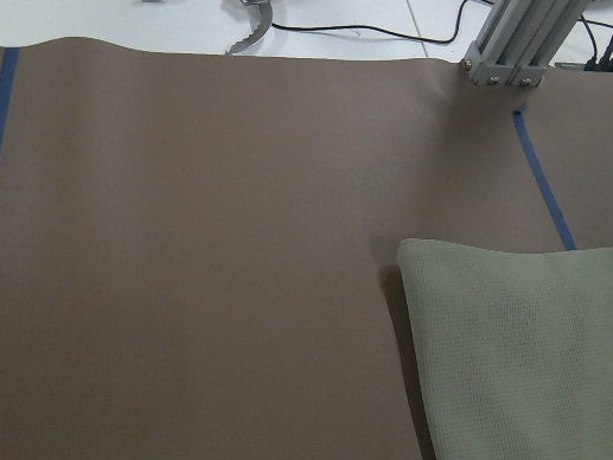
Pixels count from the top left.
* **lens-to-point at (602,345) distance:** 36 centimeters.
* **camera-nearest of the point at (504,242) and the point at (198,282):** The point at (198,282).
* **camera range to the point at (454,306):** 36 centimeters.
